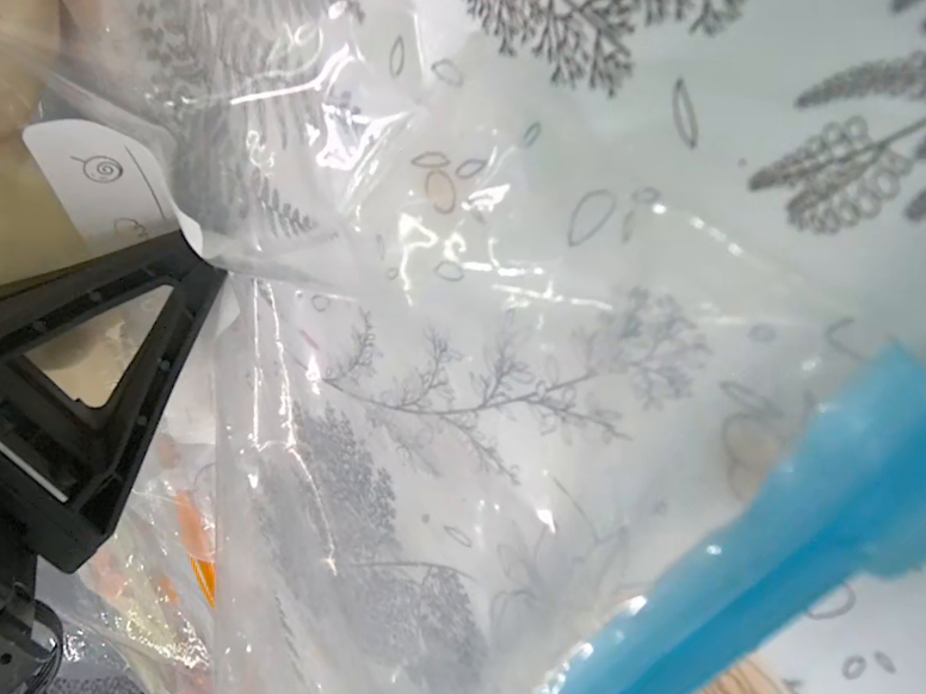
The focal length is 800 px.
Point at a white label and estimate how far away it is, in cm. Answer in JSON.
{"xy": [100, 171], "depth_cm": 20.9}
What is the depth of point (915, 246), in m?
0.082
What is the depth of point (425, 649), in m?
0.213
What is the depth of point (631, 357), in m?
0.118
